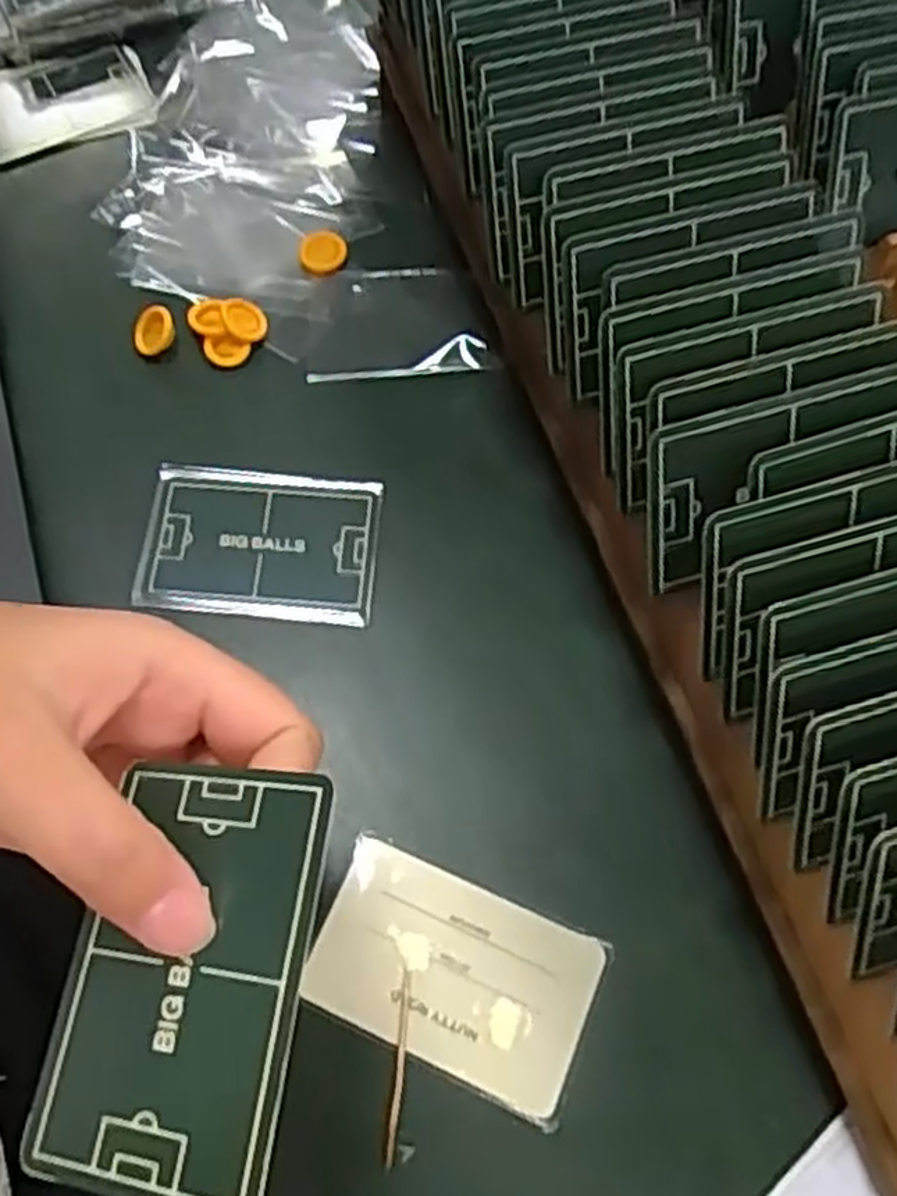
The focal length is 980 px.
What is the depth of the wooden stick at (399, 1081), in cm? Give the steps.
Endpoints: (408, 969), (388, 1171)
True size ≈ 6.2 cm
Size in the image = √((408 - 388)² + (1171 - 969)²) = 203 px
Distance = focal length × true size / size in the image = 980 × 6.2 / 203 = 29.9 cm
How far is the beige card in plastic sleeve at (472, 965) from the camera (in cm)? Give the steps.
Endpoints: (323, 922), (580, 1038)
True size ≈ 8.9 cm
Size in the image = √((580 - 323)² + (1038 - 922)²) = 282 px
Distance = focal length × true size / size in the image = 980 × 8.9 / 282 = 30.9 cm
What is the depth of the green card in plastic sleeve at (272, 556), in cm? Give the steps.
Endpoints: (145, 534), (376, 556)
True size ≈ 8.8 cm
Size in the image = √((376 - 145)² + (556 - 534)²) = 232 px
Distance = focal length × true size / size in the image = 980 × 8.8 / 232 = 37.2 cm
